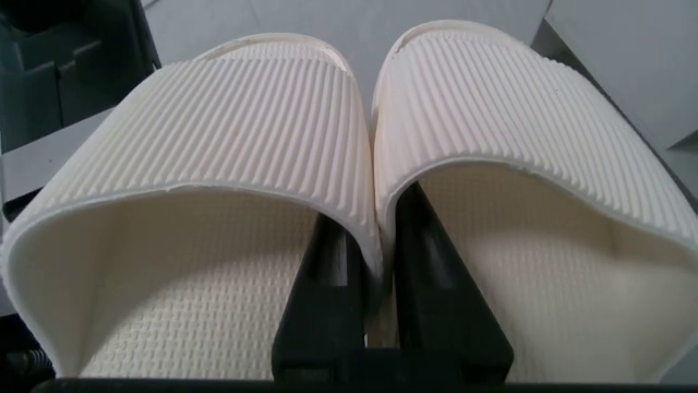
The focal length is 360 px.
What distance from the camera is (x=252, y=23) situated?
74.8cm

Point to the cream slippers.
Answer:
[250,120]
